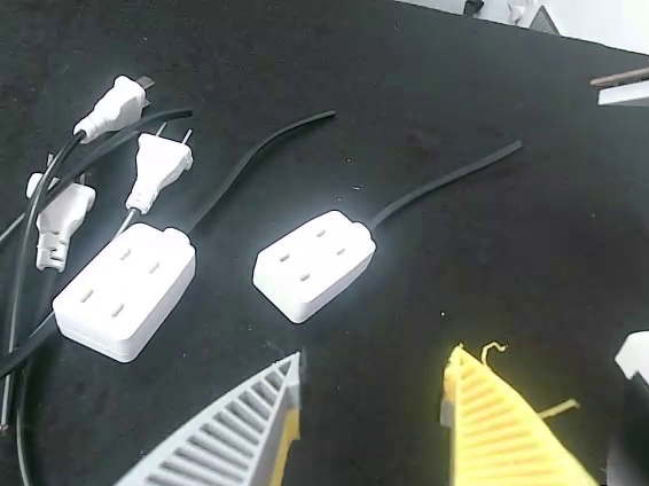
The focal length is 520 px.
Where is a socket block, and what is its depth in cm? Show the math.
Position in the image: (123, 287)
Edges: (83, 344), (170, 228)
Apparent span = sqrt((170 - 83)^2 + (344 - 228)^2) = 145 px
Real span: about 5.5 cm
Depth = focal length * real span / apparent span = 520 * 5.5 / 145 = 19.7 cm
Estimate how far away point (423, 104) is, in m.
0.329
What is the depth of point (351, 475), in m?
0.190
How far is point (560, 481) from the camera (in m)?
0.085
